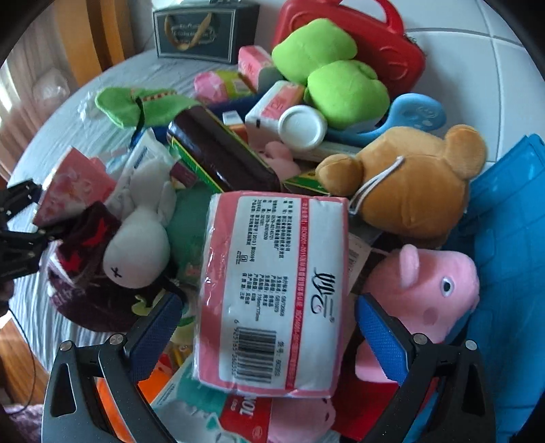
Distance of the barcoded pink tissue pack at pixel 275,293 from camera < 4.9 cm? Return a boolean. False
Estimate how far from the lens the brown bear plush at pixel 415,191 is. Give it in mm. 121 mm or so.
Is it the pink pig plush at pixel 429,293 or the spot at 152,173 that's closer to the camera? Closer: the pink pig plush at pixel 429,293
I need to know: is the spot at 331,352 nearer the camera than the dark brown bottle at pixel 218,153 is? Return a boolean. True
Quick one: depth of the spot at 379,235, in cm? Roughly 18.8 cm.
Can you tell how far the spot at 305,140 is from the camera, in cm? 21.7 cm.
